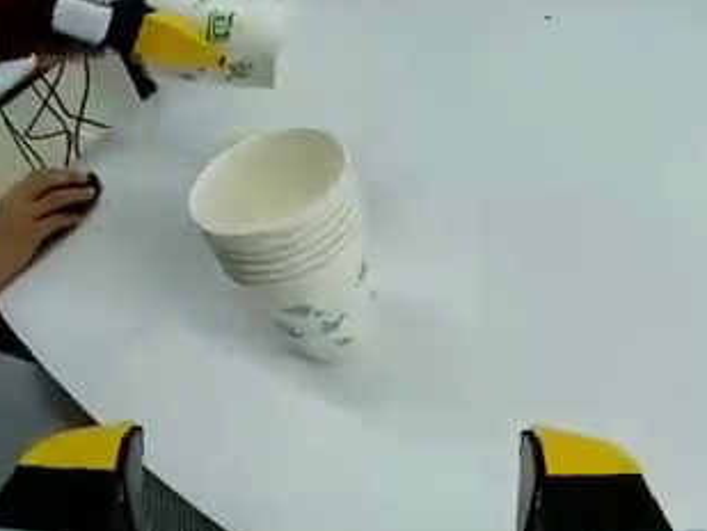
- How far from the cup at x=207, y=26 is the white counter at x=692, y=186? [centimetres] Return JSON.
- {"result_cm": 33.7}
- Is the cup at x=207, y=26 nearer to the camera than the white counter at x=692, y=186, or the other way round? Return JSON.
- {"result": "cup"}
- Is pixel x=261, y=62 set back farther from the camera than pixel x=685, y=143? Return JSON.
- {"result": false}
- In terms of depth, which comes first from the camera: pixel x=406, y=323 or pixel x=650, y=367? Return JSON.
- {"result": "pixel x=650, y=367"}
